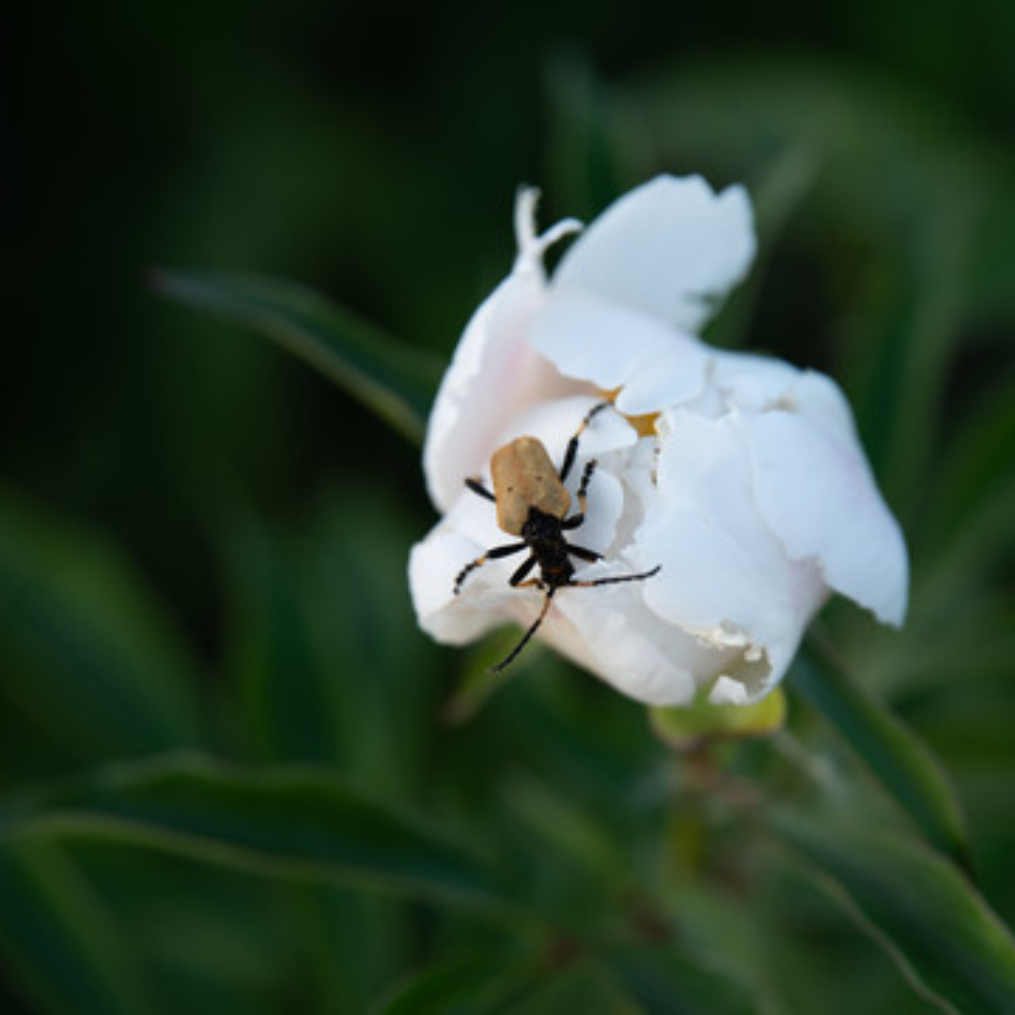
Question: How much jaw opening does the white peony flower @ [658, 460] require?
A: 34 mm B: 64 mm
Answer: B: 64 mm

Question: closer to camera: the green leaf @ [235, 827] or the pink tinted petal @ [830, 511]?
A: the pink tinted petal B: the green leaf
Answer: A: the pink tinted petal

